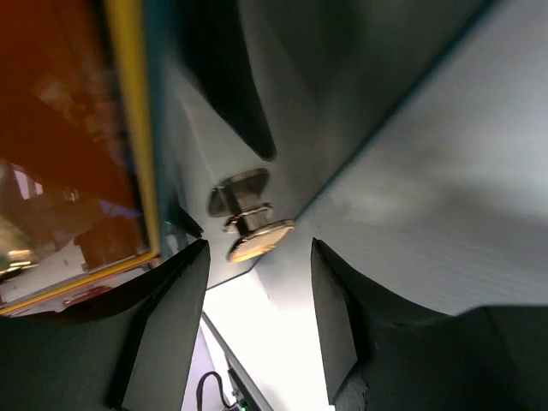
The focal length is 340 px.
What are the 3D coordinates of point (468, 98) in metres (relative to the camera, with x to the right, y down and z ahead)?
(0.054, -0.031, 0.092)

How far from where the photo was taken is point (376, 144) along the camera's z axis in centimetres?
12.8

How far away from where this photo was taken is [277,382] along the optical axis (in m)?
0.368

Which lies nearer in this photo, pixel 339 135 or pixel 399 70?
pixel 399 70

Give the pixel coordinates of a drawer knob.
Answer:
[259, 234]

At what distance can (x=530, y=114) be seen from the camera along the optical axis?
3.17 inches

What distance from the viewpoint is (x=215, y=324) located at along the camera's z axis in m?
0.634

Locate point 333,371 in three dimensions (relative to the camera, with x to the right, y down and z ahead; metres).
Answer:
(0.017, 0.046, 0.095)

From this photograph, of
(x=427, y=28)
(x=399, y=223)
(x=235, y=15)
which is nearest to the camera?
(x=235, y=15)

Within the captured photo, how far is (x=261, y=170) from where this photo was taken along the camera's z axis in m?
0.121

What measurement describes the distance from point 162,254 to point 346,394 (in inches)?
4.01

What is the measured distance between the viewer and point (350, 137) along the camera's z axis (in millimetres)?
125

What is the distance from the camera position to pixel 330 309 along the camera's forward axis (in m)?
0.099

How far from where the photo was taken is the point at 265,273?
28.8 cm

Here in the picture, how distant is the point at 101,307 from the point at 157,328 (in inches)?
0.61

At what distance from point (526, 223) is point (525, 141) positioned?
2.2 cm
